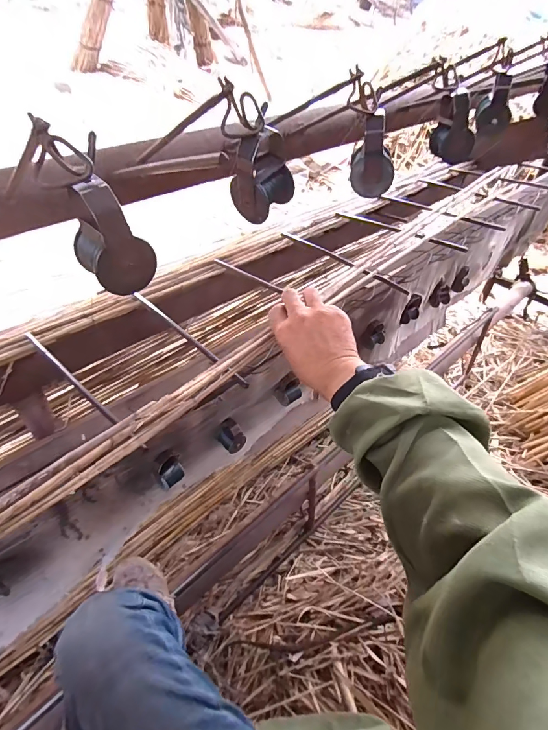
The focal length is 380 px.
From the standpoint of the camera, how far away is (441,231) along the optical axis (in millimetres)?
1044

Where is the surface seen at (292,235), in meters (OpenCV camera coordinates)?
(0.038, -0.255, 0.745)

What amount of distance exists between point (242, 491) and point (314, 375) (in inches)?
36.47

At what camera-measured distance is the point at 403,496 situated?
281 mm

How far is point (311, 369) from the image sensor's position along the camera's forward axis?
0.382m

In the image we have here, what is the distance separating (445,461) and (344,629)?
0.896 meters

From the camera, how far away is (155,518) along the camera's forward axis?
1.072 m

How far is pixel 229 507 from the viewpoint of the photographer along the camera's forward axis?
1.124 meters

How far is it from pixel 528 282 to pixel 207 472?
1753 millimetres

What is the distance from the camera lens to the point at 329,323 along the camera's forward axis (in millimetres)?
389

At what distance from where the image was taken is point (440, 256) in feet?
3.318

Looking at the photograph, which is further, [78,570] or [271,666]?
[271,666]

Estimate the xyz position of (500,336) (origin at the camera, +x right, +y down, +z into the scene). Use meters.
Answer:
(1.140, -0.144, 1.882)

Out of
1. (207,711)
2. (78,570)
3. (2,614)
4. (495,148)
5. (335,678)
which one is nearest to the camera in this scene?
(207,711)

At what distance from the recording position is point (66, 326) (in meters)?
0.554

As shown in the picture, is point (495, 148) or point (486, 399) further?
point (486, 399)

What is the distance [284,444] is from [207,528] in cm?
36.1

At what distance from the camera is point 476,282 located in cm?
139.6

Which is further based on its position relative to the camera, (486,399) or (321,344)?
(486,399)

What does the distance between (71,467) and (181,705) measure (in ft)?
0.869

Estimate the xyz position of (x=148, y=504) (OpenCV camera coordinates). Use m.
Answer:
(-0.253, 0.284, 0.770)

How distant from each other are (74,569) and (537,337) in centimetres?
204.3

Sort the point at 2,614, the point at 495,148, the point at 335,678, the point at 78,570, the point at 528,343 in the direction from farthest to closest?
1. the point at 528,343
2. the point at 495,148
3. the point at 335,678
4. the point at 78,570
5. the point at 2,614
